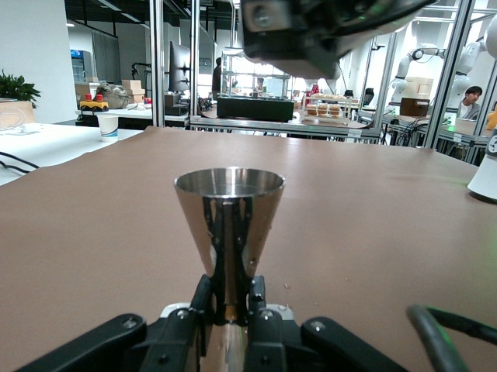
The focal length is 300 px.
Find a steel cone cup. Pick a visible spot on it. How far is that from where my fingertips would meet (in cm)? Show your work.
Where the fingertips would meet: at (231, 302), depth ≈ 16.4 cm
Steel cone cup: at (228, 203), depth ≈ 10.1 cm
Forward = object depth - fingertip depth = 10.1 - 16.4 = -6.3 cm
Right of the fingertips ≈ 0.3 cm
Down from the fingertips ≈ -5.7 cm
Total distance = √(forward² + right² + down²) = √((-6.3)² + 0.3² + (-5.7)²) = 8.5 cm
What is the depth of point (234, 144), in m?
1.065
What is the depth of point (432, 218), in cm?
52.5
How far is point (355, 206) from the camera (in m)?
0.555
